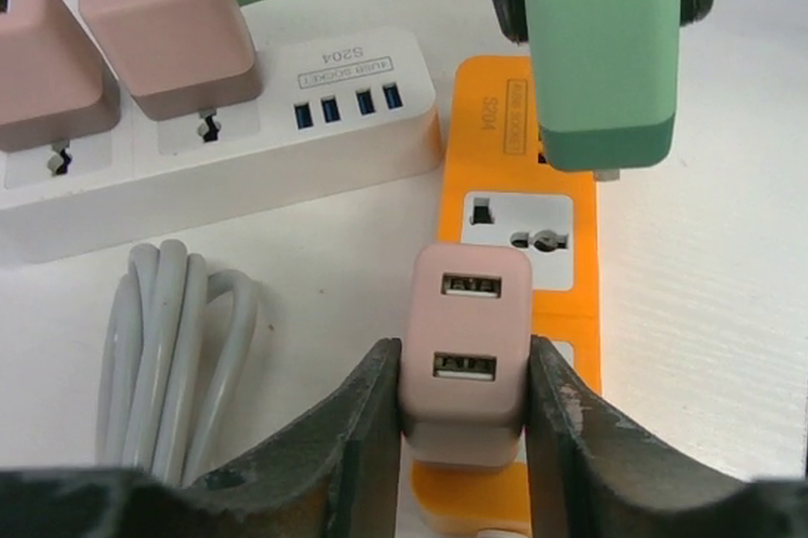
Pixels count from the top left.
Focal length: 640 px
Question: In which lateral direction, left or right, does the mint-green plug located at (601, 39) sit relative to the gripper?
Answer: right

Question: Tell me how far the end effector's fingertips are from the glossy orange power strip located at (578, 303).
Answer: 0.046 m

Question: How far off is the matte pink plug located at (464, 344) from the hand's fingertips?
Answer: 0.023 m

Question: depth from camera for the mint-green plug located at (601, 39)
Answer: 0.107 m

